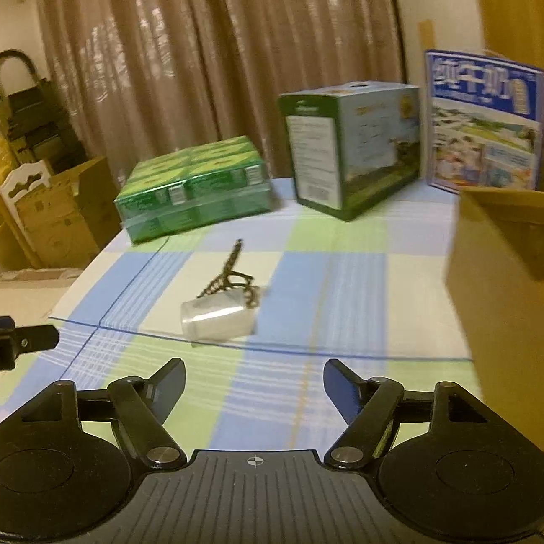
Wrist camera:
Q1. Answer farther or closer: relative to the camera, which way must the frosted plastic cup move to reach the brown cardboard box at (517, 306)? Format: JSON
A1. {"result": "closer"}

Q2. The frosted plastic cup: which way does the brown cardboard box at (517, 306) have to move to get there, right or left? Format: JSON
A2. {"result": "left"}

Q3. Is a gripper opening of 130 mm too small to fit around the frosted plastic cup? Format: JSON
A3. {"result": false}

